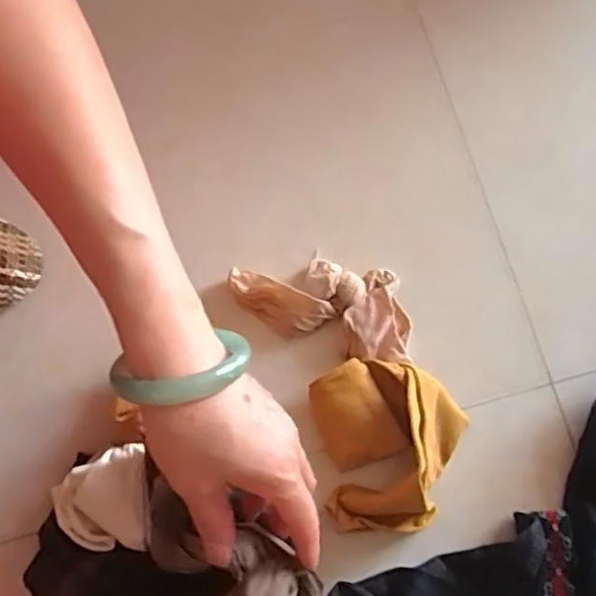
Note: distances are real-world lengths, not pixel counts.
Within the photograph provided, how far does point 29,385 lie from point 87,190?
23.8 centimetres

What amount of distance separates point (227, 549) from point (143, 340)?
129 millimetres

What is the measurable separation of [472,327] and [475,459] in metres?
0.093

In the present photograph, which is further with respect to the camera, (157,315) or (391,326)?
(391,326)

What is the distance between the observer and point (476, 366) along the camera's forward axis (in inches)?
17.82

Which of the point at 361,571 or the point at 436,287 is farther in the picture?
the point at 436,287

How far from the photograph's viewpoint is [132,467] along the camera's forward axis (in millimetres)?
397

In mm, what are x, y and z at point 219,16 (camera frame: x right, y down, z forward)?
(-61, -222, 516)

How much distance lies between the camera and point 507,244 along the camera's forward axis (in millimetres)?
465

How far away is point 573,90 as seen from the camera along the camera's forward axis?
496 millimetres

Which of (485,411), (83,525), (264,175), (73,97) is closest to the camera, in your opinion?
(73,97)

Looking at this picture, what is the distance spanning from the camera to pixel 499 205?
46.8cm

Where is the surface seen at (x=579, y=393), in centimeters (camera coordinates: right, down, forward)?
(19.5, 6.6, 43.6)

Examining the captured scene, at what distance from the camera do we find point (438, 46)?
0.515m

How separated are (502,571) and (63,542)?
0.274 meters

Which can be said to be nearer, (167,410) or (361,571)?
(167,410)

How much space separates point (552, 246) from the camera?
0.461 metres

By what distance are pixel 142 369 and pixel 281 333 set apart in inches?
6.64

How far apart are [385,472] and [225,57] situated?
1.114 ft

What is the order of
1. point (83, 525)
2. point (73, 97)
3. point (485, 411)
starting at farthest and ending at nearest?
point (485, 411) → point (83, 525) → point (73, 97)

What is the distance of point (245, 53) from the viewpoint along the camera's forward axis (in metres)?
0.517

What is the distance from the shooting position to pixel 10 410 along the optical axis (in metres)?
0.461

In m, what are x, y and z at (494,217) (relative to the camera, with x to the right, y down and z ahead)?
(0.144, -0.059, 0.468)
